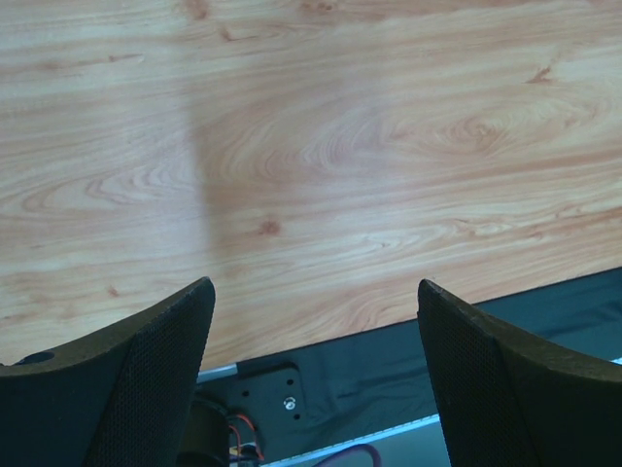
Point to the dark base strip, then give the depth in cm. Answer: [388, 379], 37.0 cm
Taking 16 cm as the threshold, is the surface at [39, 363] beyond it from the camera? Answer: no
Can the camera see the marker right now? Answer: no
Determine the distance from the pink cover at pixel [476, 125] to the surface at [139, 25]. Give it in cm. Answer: can't see any pink cover
